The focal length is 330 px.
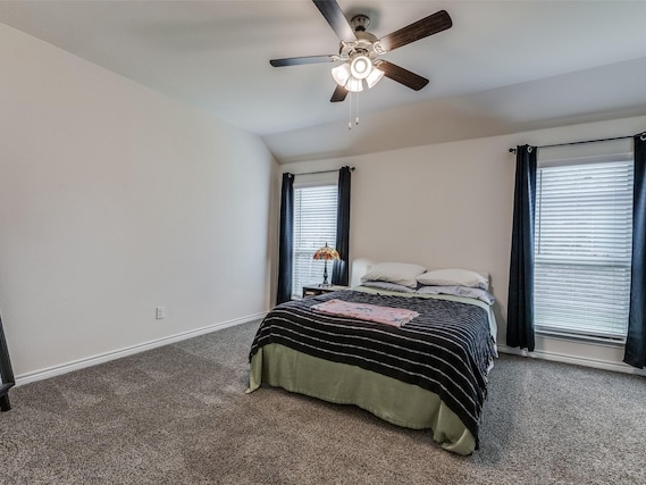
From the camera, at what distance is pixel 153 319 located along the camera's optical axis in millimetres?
3240

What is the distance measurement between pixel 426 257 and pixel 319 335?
208 cm

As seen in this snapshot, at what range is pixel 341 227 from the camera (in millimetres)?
4318

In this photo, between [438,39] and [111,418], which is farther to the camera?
[438,39]

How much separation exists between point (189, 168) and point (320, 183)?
5.78 ft

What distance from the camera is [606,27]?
221 centimetres

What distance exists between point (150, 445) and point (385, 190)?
3.43 meters

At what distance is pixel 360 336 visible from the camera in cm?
213

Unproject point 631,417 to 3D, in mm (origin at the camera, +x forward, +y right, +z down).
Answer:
(2212, 2023, 1147)

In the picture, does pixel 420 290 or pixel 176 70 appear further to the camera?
pixel 420 290

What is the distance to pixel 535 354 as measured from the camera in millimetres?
3316

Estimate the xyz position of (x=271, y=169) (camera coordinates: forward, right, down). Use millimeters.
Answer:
(4789, -751, -1064)

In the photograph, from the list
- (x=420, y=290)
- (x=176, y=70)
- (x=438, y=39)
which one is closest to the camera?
(x=438, y=39)

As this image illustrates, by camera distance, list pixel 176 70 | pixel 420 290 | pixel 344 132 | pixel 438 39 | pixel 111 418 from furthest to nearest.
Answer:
pixel 344 132
pixel 420 290
pixel 176 70
pixel 438 39
pixel 111 418

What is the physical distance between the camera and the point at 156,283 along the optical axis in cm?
325

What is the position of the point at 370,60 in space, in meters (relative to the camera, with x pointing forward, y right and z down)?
(2.04, 0.29, -1.12)

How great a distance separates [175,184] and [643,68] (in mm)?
4178

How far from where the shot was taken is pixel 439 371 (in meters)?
1.84

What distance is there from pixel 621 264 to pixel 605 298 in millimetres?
336

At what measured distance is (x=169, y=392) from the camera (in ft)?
7.62

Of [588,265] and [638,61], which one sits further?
[588,265]

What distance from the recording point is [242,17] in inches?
83.4

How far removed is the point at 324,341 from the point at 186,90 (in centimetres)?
271
